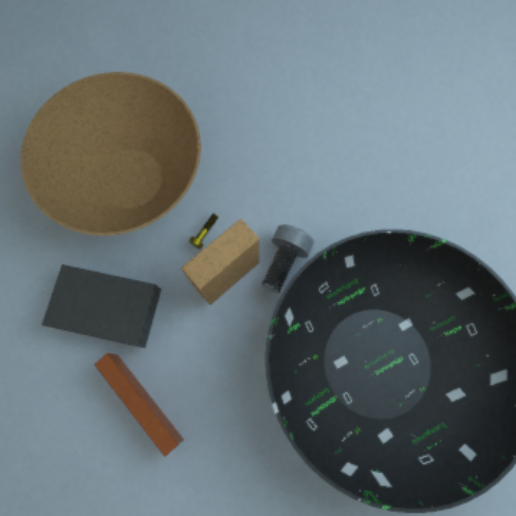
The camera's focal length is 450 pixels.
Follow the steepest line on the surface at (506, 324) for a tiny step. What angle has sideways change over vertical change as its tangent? 17°
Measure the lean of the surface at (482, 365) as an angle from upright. 42°
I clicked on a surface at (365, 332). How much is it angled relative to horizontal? 0°
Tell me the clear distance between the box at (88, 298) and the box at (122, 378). 0.4 inches
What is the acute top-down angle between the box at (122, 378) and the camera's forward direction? 42°
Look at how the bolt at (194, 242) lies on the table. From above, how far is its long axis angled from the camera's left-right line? 57°
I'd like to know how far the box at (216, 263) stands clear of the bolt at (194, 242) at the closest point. 0.9 inches
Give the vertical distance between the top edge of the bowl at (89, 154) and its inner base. 2.4 inches
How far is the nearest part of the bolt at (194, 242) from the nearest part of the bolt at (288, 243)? 2.3 inches
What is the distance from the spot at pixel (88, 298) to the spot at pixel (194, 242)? 4.3 inches
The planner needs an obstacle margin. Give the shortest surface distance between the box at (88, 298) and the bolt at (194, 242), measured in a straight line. 2.0 inches
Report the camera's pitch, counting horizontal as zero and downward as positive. 76°
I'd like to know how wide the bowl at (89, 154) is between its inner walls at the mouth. 6.1 inches
